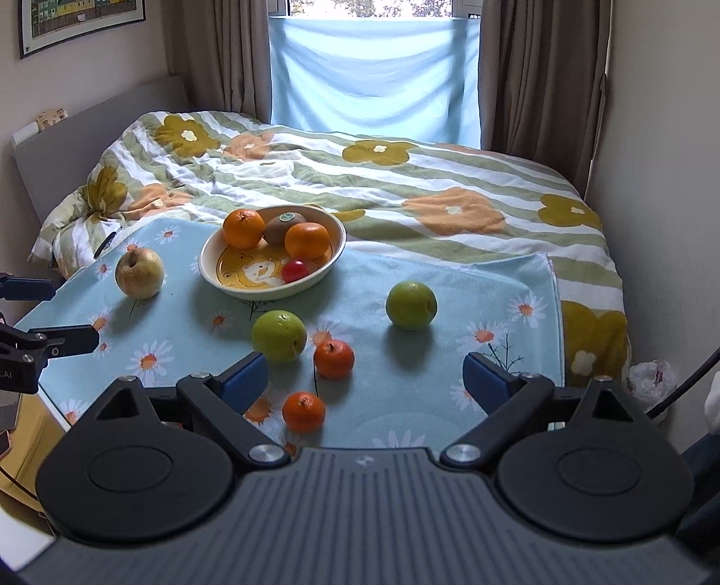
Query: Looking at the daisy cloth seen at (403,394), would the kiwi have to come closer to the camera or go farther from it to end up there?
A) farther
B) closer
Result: B) closer
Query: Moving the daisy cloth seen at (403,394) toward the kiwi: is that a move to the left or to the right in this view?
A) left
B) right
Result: A) left
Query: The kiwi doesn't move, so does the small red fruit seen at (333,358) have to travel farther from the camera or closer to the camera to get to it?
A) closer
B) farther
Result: B) farther
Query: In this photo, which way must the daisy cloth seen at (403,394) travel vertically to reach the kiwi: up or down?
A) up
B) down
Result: A) up
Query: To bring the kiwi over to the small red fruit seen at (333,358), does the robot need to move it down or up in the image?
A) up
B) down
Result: B) down
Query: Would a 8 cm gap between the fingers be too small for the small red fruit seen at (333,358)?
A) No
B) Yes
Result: A) No
